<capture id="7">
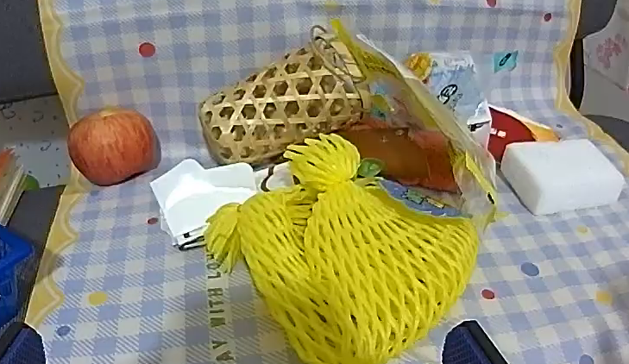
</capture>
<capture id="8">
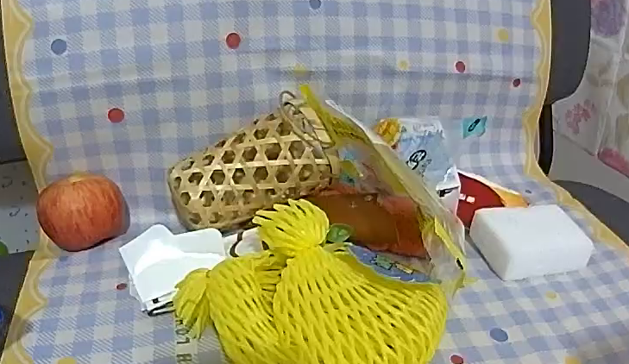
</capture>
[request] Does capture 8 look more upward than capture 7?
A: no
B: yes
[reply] B
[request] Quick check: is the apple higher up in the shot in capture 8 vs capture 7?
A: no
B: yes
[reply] A
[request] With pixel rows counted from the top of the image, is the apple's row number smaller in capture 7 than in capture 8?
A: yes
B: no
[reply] A
